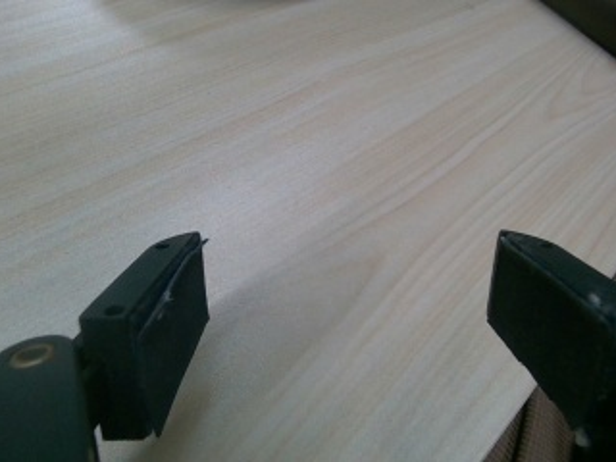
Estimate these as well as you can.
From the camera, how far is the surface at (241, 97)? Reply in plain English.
Roughly 168 millimetres from the viewpoint.
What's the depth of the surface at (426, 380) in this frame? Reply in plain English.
Depth: 139 millimetres.
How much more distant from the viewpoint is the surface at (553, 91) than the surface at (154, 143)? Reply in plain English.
By about 81 millimetres.
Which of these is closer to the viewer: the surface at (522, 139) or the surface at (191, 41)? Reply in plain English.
Going with the surface at (191, 41).
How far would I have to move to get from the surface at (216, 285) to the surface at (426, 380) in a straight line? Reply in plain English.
76 millimetres or so.
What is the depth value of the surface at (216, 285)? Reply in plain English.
Depth: 134 millimetres.
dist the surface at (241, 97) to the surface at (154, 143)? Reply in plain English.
41 millimetres or so.
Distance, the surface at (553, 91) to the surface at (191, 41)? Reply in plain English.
Around 193 millimetres.
